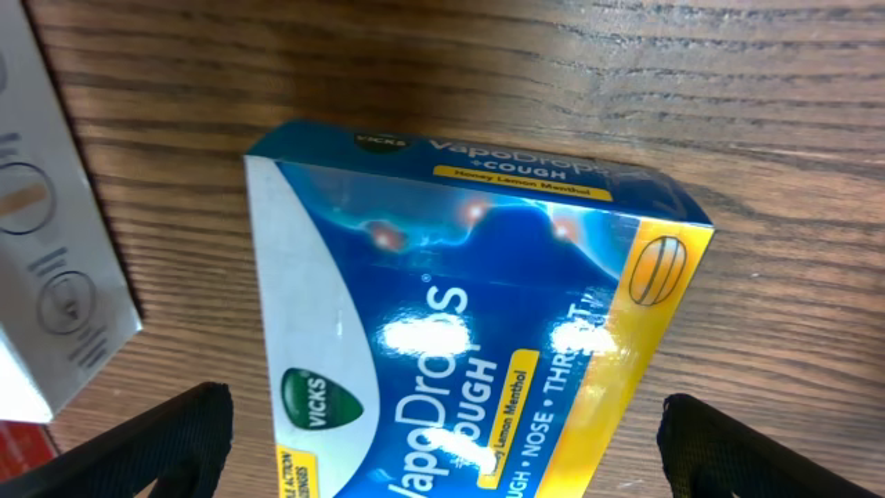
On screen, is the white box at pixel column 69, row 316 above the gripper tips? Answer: Yes.
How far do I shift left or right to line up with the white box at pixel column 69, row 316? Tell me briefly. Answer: Close to 8.7 cm left.
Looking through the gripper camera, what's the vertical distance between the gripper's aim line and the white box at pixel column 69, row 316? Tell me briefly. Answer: You need 1.2 cm up.
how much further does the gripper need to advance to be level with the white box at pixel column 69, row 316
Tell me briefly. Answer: About 1.6 cm along the axis.
